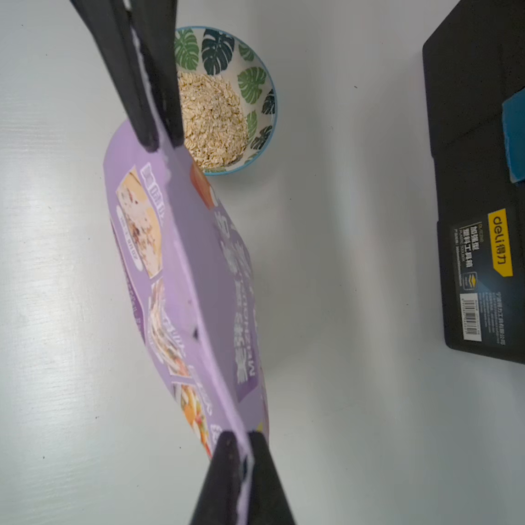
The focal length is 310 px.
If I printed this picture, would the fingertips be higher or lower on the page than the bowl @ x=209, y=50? Lower.
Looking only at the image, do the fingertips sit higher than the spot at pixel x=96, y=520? Yes.
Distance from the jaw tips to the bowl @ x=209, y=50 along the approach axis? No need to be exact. About 27 centimetres.
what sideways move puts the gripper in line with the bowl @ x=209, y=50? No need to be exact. 3 centimetres to the left.
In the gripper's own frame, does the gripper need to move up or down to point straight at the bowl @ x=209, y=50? Up.
